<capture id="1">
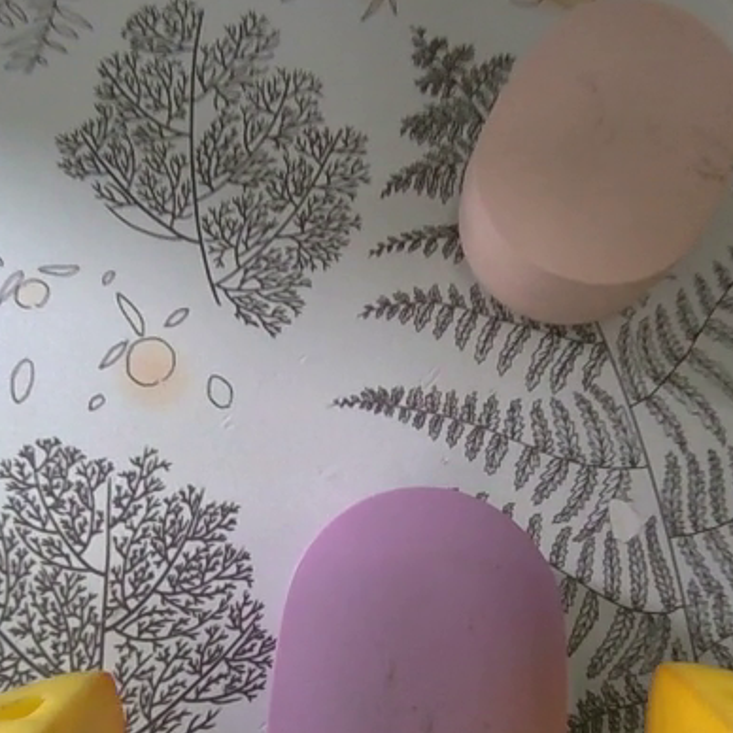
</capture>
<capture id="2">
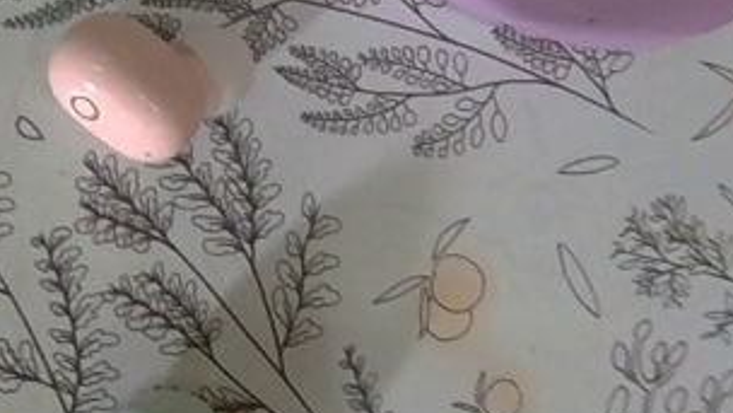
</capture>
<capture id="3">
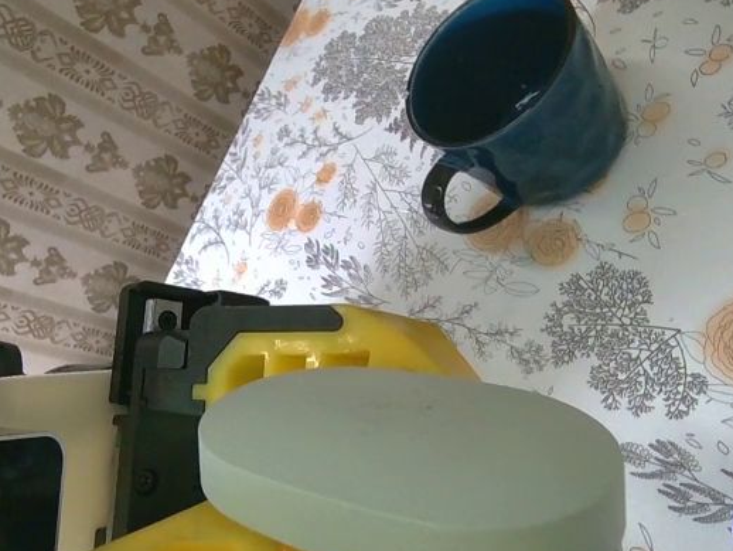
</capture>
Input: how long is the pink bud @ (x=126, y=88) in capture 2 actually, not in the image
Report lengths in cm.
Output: Approximately 2.3 cm
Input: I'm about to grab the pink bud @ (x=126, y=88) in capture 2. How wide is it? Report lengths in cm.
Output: Approximately 1.6 cm
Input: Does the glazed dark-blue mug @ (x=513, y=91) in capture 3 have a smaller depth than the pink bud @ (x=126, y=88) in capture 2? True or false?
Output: False
